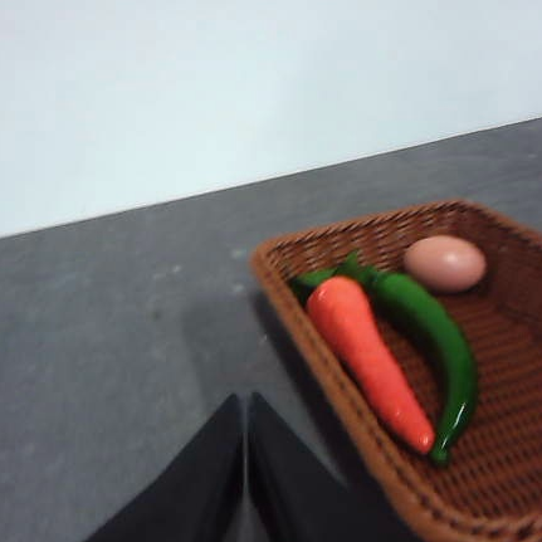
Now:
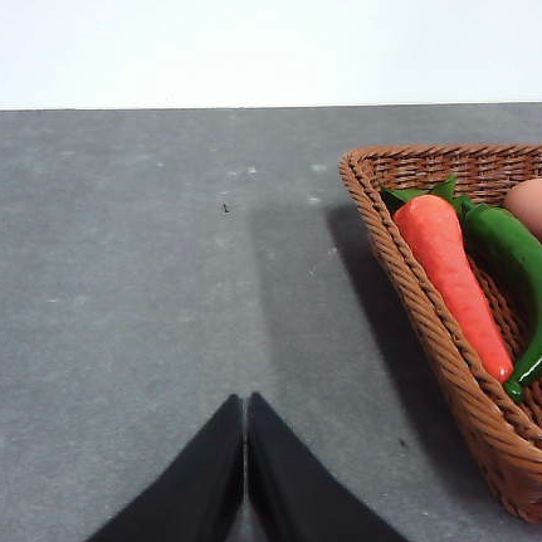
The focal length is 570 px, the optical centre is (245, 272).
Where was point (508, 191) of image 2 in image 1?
[406, 251]
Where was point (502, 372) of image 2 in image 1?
[425, 441]
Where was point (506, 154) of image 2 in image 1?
[396, 219]
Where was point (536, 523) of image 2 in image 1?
out of view
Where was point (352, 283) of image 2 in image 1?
[286, 370]
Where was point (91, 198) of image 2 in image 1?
[24, 333]
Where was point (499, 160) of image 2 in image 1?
[392, 225]
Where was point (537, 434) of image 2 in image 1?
[451, 516]
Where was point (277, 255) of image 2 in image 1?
[212, 356]
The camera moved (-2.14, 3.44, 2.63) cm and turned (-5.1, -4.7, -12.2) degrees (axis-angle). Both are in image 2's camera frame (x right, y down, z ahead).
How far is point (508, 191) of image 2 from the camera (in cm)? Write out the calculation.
In image 1: (406, 251)
Lens distortion: small
Corrected for the turn = (406, 251) rotated by (5.1, 4.7, 12.2) degrees = (465, 240)
Shift in y = 240 - 191 = 49 px
Pixels from centre = 240 - 272 = -32 px
Depth = (focal length * move down - pixels from centre * move ahead) / shift = (570 * 3.44 - (-32) * 2.63) / 49 = (1960.8 - (-84.16)) / 49 = 2044.96 / 49 = 41.7 cm
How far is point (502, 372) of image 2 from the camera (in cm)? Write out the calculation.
In image 1: (425, 441)
Lens distortion: small
Corrected for the turn = (425, 441) rotated by (5.1, 4.7, 12.2) degrees = (437, 430)
Shift in x = 437 - 502 = -65 px
Pixels from centre = 437 - 245 = 192 px
Depth = (focal length * move right - pixels from centre * move ahead) / shift = (570 * (-2.14) - 192 * 2.63) / (-65) = (-1219.8 - 504.96) / (-65) = -1724.76 / (-65) = 26.5 cm
